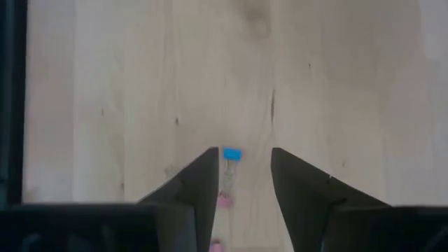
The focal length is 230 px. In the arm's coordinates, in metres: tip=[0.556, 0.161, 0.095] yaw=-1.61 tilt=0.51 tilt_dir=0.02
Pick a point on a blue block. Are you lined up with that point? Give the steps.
Blue block: pixel (232, 153)
Spot straight below the gripper: (239, 163)
Error right in the image ~ -0.006 m
Error up in the image ~ 0.008 m
Image right, in the arm's axes = (cos(yaw), sin(yaw)) = (cos(-1.61), sin(-1.61)) = (-0.039, -0.999)
Image up, in the arm's axes = (-sin(yaw), cos(yaw)) = (0.999, -0.039)
Move = error right * image right + error up * image up = -0.006 * (-0.039, -0.999) + 0.008 * (0.999, -0.039) = (0.008, 0.006) m
Target = tip + move = (0.556, 0.161) + (0.008, 0.006) = (0.564, 0.167) m
Length of the move = sqrt(0.008**2 + 0.006**2) = 0.010 m
Lined up (within 0.02 m)? 0.010 < 0.02, so yes
